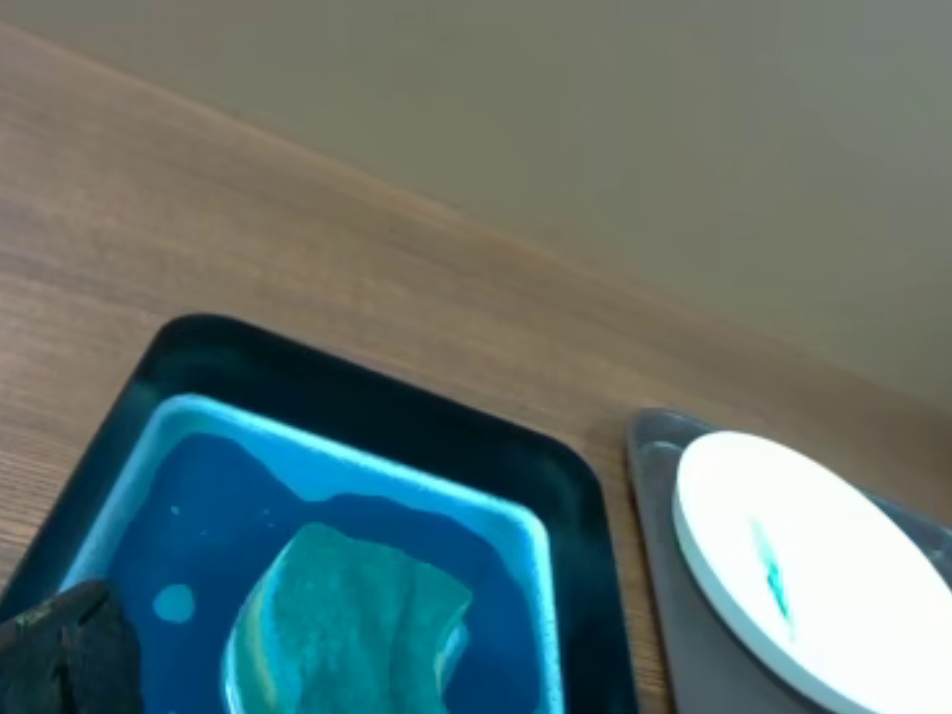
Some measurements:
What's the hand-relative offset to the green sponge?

6.3 cm to the left; 11.8 cm down; 11.4 cm forward

